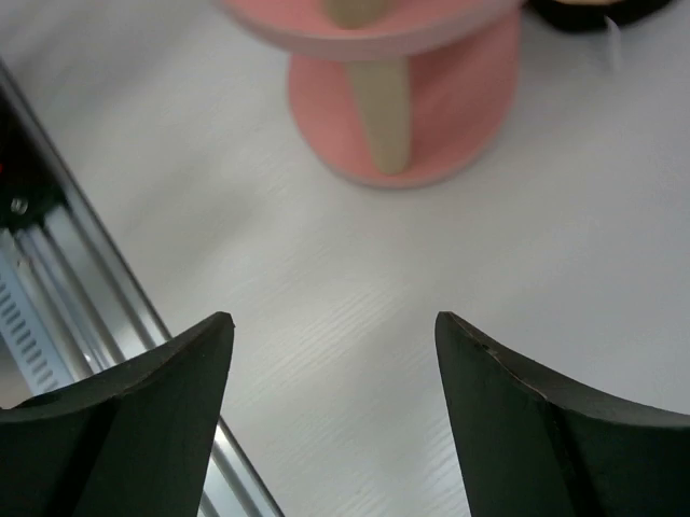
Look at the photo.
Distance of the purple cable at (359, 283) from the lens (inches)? I don't see the purple cable anywhere in the frame.
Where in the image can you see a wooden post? (380, 119)
